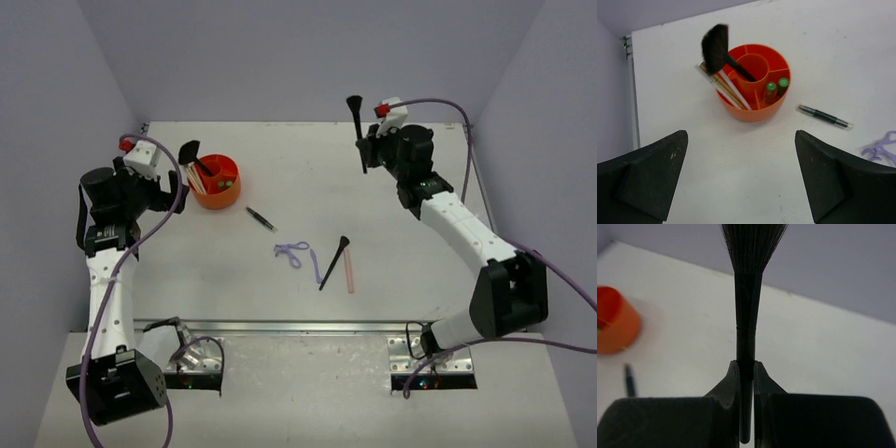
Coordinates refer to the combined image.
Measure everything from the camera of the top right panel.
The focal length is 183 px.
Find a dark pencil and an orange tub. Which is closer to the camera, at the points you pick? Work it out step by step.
Dark pencil: at (826, 117), depth ≈ 39.8 cm
Orange tub: at (753, 111), depth ≈ 32.4 cm
Compare the depths: 32.4 < 39.8
Answer: orange tub
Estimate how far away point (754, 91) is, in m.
0.340
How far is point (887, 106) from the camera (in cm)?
41.2
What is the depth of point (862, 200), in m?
0.064
